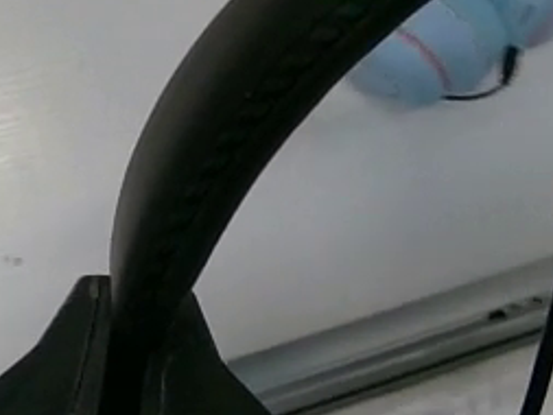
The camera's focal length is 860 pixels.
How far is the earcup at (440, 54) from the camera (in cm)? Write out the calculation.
Physical size ~ 6.1 cm
Edge pixels: (394, 97), (492, 7)
Apparent size = sqrt((492 - 394)**2 + (97 - 7)**2) = 133 px
Distance = focal length * physical size / apparent size = 860 * 6.1 / 133 = 39.4 cm
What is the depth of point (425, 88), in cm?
41.1
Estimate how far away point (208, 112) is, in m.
0.107
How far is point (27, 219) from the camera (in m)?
0.440
